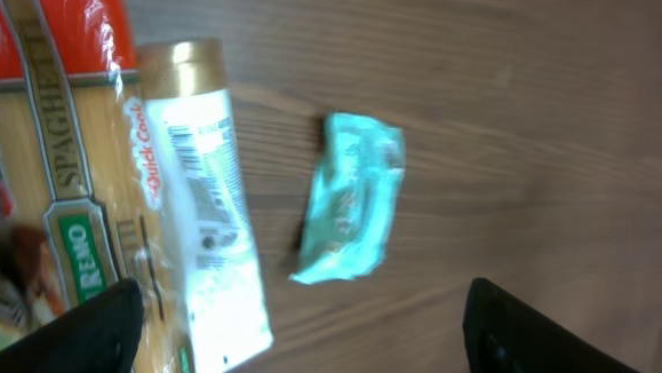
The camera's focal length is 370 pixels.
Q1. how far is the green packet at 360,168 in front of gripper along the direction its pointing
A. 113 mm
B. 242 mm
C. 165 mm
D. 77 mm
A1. C

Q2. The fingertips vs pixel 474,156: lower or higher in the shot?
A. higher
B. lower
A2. B

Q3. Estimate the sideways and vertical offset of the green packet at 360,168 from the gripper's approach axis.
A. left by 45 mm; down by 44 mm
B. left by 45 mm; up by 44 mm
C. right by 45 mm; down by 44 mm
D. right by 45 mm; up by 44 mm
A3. C

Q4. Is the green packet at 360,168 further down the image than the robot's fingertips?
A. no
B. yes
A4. A

